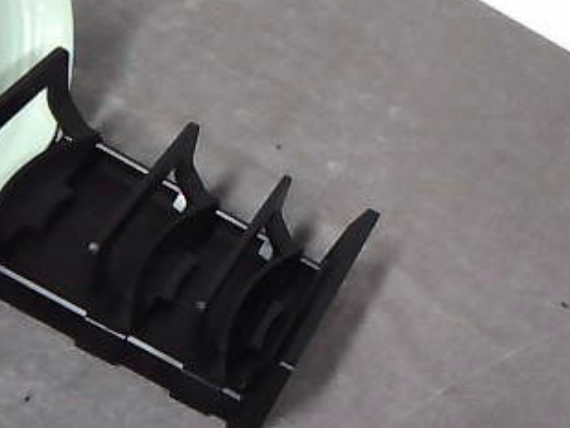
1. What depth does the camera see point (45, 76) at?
The camera is 0.462 m from point (45, 76).
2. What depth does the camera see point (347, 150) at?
The camera is 0.591 m from point (347, 150).
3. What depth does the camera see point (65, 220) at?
The camera is 0.481 m from point (65, 220).
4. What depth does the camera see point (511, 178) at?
The camera is 0.623 m from point (511, 178).
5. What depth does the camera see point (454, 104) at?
The camera is 0.658 m from point (454, 104).
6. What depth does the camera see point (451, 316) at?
The camera is 0.523 m from point (451, 316).
